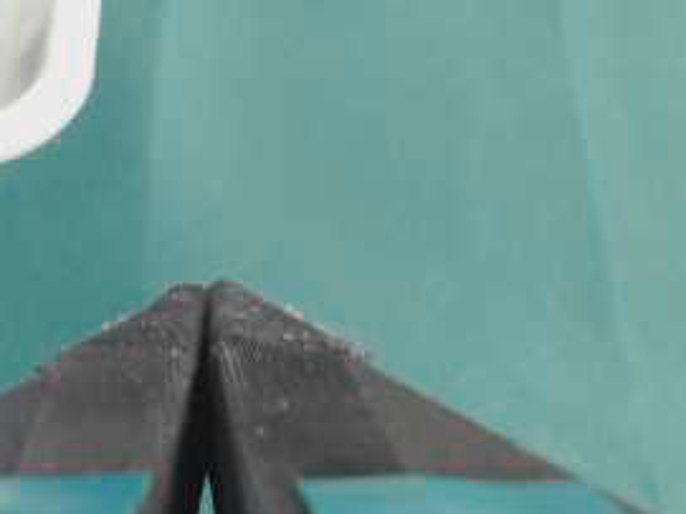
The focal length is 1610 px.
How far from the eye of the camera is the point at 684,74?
0.418m

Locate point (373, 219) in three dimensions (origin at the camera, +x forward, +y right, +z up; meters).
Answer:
(0.365, 0.007, 0.009)

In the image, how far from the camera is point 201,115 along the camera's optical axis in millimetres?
380

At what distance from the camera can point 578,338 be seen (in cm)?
35.0

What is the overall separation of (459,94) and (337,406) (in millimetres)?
292

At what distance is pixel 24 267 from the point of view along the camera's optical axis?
33.9cm

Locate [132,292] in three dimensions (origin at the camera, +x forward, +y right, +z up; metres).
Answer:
(0.338, -0.044, -0.007)

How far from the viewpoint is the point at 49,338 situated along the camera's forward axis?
0.326 metres

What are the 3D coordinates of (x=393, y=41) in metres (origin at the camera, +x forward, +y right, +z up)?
(0.410, 0.013, 0.054)

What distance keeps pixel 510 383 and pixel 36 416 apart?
0.234 m

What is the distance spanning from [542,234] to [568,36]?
7.4 cm

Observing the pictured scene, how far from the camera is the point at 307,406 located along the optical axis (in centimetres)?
11.3

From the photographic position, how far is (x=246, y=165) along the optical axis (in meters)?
0.370

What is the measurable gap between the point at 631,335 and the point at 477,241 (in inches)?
1.55

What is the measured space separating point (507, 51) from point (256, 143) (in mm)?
76

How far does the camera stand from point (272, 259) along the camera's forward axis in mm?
351

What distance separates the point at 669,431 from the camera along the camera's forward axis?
0.336 m
